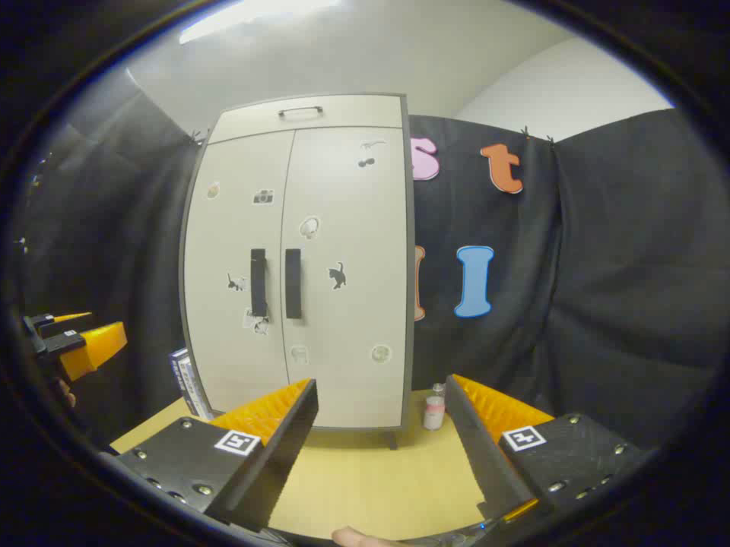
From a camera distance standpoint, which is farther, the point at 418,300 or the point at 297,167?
the point at 418,300

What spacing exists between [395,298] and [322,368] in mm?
246

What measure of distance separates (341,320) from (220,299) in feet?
0.950

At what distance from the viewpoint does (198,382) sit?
1.535 ft

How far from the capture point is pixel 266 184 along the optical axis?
0.494 m

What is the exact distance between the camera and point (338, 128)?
48.5 cm

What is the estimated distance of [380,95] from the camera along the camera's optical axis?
48.3 cm

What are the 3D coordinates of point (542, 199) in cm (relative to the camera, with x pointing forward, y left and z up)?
(80.7, -76.3, 37.5)

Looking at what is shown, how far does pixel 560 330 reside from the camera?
0.737 m

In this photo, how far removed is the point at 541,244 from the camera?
81.2 cm

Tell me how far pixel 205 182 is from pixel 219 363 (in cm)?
50.7

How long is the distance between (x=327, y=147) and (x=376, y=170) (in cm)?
13.5

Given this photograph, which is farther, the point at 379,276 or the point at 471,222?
the point at 471,222

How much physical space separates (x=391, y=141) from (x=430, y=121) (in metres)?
0.628

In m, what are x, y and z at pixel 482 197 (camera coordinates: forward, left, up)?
(0.871, -0.475, 0.356)

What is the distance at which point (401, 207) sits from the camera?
489mm

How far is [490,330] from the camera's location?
0.921 meters

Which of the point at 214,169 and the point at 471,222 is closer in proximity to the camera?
the point at 214,169

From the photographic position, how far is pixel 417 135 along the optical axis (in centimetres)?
87.7

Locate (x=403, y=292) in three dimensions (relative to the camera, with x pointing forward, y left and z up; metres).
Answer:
(0.495, -0.079, -0.043)

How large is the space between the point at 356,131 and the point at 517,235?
2.591 feet
